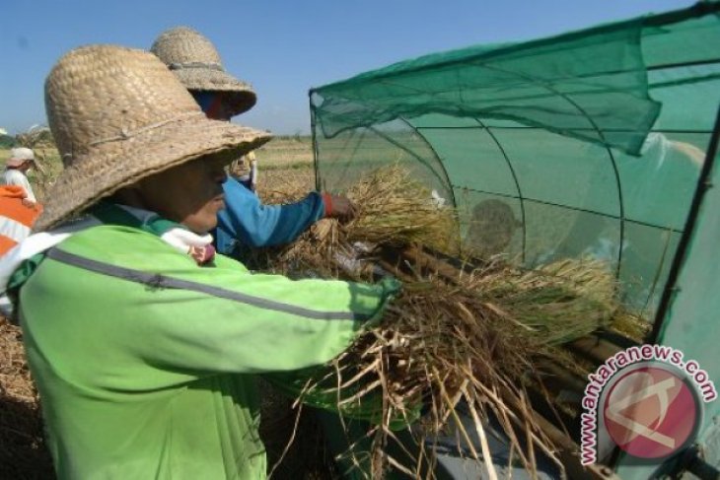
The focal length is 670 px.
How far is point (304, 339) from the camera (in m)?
0.83
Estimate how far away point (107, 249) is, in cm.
82.0
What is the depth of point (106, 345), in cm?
81.3
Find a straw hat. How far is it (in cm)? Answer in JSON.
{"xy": [124, 126], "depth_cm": 92.3}
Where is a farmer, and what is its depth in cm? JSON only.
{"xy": [224, 107], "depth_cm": 190.3}
